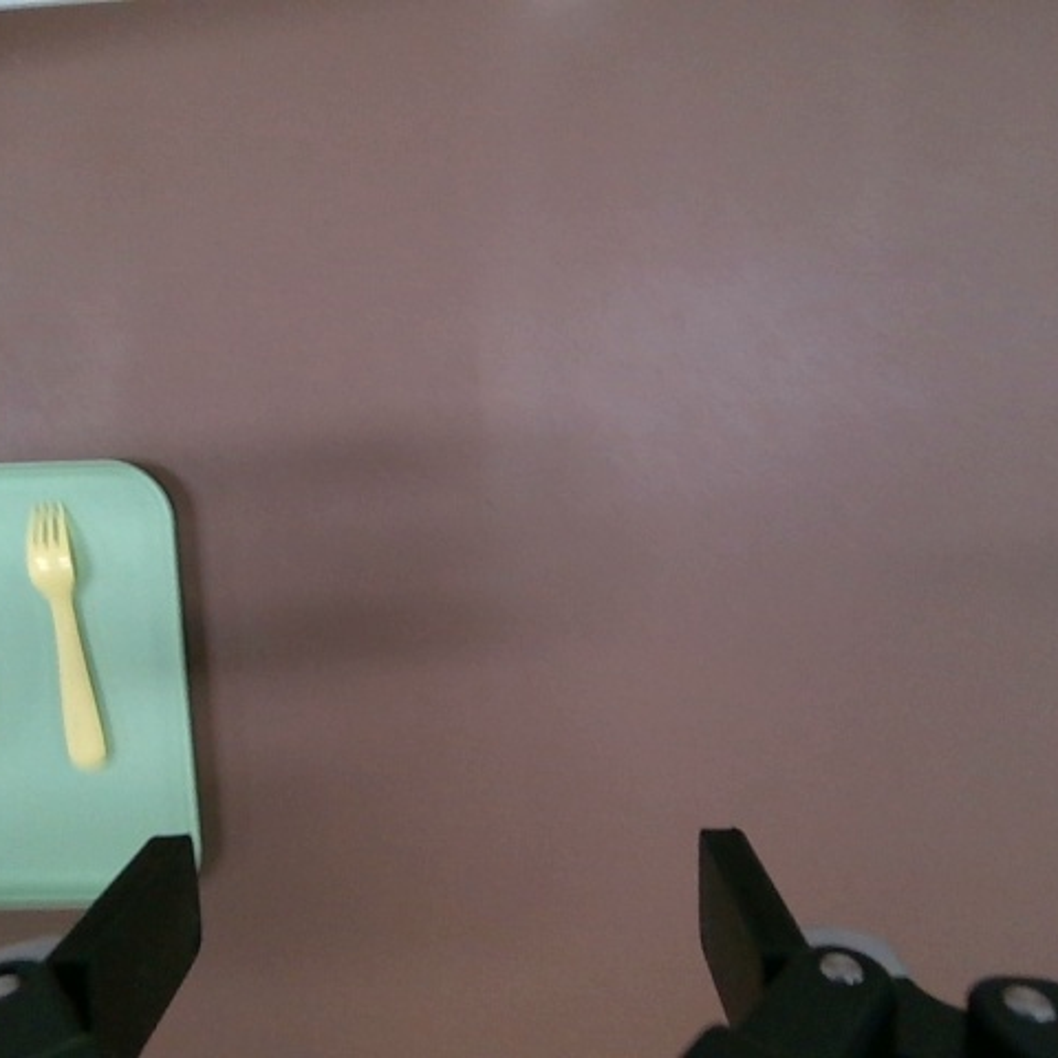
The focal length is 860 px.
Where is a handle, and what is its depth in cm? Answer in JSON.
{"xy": [76, 688], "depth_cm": 50.0}
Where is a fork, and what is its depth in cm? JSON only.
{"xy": [47, 538], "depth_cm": 49.0}
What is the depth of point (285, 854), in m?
0.514
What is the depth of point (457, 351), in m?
0.474
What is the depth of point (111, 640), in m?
0.498
